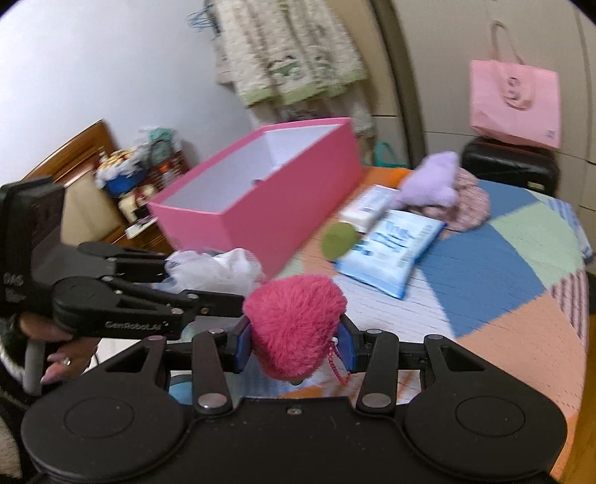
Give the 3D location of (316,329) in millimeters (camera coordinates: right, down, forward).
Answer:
(10, 31, 121)

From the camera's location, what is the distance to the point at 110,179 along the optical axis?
3.258 feet

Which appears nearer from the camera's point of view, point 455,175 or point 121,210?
point 455,175

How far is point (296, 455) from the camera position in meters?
0.04

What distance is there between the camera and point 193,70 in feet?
3.90

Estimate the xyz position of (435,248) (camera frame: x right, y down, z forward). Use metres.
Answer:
(0.155, -0.012, 0.275)

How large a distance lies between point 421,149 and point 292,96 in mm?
602

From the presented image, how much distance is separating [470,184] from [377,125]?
107.9cm

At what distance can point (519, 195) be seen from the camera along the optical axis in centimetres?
29.3

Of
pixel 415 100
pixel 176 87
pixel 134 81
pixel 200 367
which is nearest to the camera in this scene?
pixel 200 367

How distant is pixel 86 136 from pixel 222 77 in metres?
0.78

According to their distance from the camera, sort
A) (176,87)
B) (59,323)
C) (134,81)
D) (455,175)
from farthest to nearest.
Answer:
(176,87), (134,81), (455,175), (59,323)

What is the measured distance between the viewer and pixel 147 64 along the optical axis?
1.03 metres

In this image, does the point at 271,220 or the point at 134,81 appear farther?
the point at 134,81

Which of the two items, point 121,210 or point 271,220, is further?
point 121,210

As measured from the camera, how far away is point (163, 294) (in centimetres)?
16.1

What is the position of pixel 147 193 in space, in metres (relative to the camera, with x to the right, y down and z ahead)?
(-0.671, -0.300, 1.130)

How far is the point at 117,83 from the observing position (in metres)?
0.98

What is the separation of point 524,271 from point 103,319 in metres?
0.35

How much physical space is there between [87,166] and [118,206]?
0.884 feet

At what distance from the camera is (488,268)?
9.04 inches

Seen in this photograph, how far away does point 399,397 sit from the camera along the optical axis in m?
0.17

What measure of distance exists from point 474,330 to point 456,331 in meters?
0.02
